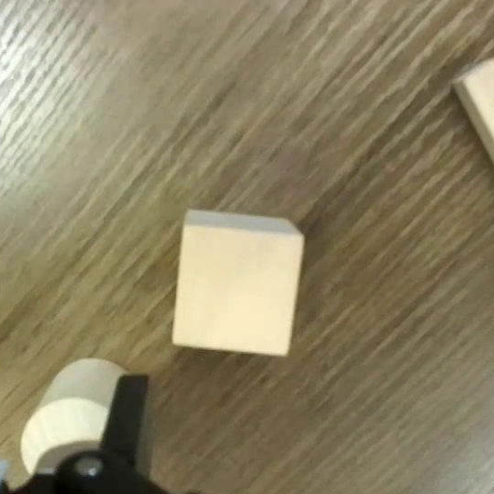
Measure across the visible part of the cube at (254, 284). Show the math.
Real size ~ 3.0 cm
Edge pixels: (177, 277), (298, 289)
Apparent size = sqrt((298 - 177)**2 + (289 - 277)**2) = 122 px
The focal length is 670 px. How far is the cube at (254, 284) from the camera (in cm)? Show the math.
Distance = focal length * real size / apparent size = 670 * 3.0 / 122 = 16.5 cm
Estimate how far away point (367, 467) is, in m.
0.21
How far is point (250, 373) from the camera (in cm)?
20.3
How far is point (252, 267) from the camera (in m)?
0.16
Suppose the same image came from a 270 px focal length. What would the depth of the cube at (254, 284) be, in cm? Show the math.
Distance = focal length * real size / apparent size = 270 * 3.0 / 122 = 6.6 cm
